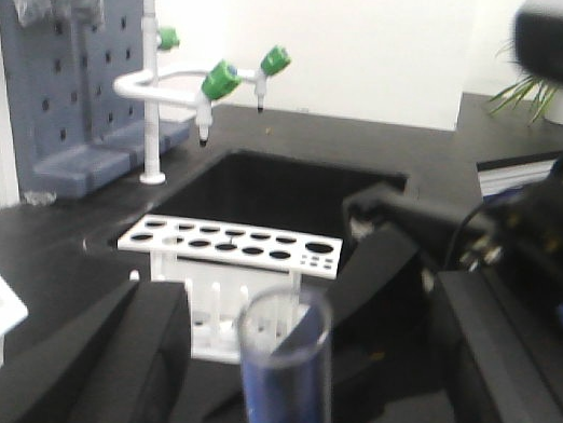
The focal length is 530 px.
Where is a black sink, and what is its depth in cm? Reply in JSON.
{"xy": [273, 190], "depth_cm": 116.8}
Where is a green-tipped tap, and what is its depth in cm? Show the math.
Location: (213, 82)
Opposite edges: (206, 96), (234, 68)
Apparent span = sqrt((234 - 206)^2 + (96 - 68)^2) = 40 px
Physical span: about 5.6 cm
Distance from the camera = focal length * physical span / apparent span = 530 * 5.6 / 40 = 74.2 cm
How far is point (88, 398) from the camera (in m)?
0.087
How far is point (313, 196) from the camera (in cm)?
114.9
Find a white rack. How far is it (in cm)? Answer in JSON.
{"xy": [229, 245], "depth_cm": 54.8}
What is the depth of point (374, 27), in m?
1.445
